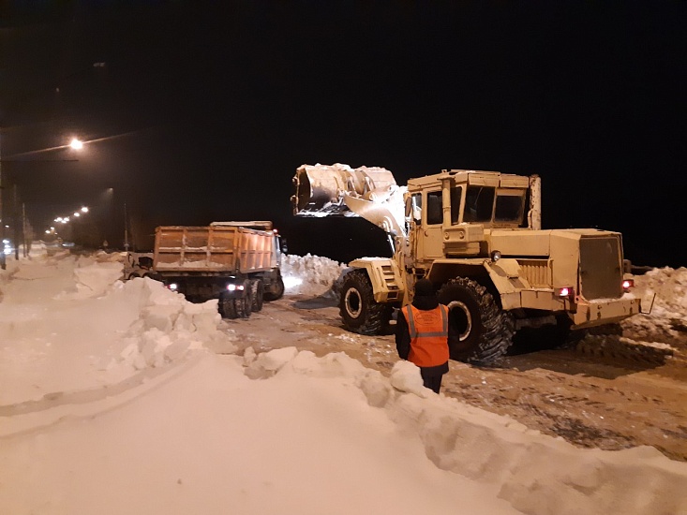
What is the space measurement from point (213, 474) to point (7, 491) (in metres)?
1.30

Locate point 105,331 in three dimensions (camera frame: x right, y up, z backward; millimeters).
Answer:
(-3778, -1168, -8258)

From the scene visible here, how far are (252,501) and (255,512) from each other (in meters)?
0.10

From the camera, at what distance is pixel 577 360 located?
28.7 feet

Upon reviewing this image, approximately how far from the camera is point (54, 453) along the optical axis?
3805 millimetres

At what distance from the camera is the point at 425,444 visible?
3.70 metres

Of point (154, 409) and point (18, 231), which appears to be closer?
point (154, 409)

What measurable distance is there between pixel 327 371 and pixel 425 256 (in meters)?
5.13

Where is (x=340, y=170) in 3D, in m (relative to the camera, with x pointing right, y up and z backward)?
(-0.07, 2.07, -12.42)

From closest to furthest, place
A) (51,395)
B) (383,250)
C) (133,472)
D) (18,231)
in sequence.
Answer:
(133,472) < (51,395) < (18,231) < (383,250)

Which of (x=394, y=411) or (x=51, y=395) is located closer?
(x=394, y=411)

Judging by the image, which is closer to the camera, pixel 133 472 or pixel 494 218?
pixel 133 472

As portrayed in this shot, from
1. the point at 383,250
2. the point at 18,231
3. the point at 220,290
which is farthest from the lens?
the point at 383,250

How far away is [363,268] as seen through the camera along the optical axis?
11.2 m

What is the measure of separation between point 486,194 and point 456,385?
3548mm

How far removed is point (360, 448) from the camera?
3.74 meters

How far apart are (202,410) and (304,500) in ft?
4.92

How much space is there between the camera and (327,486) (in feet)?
11.0

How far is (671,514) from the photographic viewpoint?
8.83ft

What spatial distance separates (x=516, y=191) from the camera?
9375 mm

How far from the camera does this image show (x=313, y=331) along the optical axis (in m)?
11.4

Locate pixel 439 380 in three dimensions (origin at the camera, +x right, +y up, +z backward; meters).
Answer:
(0.97, -1.25, -5.29)

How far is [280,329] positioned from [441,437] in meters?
8.42
